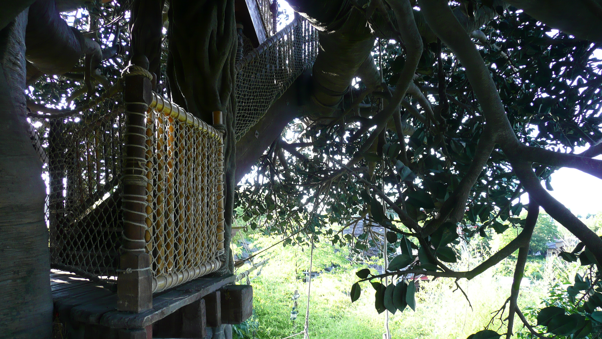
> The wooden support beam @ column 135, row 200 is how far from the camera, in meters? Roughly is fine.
2.03 meters
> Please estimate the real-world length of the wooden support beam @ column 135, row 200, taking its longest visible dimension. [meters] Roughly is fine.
1.26 meters
